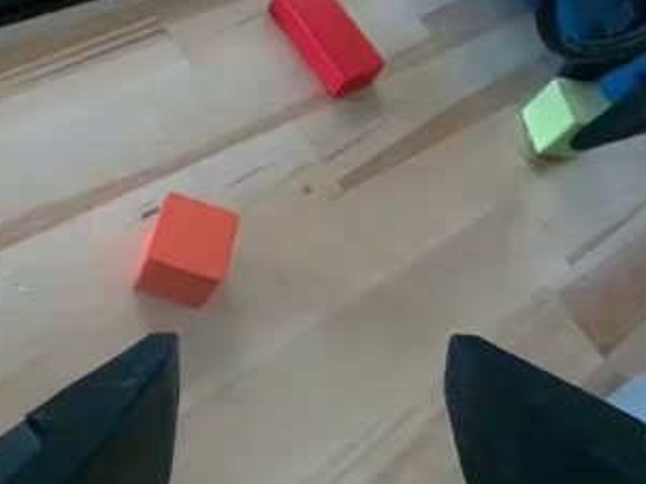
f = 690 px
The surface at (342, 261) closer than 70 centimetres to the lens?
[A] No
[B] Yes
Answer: [B]
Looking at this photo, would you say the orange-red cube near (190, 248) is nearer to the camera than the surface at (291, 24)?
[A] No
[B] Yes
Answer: [B]
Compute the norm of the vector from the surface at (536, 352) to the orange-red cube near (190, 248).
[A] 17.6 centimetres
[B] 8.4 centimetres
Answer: [A]
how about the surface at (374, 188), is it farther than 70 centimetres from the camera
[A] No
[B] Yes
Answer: [A]
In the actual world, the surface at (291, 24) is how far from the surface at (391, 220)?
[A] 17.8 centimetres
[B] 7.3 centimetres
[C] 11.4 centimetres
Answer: [C]
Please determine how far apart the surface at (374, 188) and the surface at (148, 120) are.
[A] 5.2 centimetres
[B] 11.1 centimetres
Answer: [B]
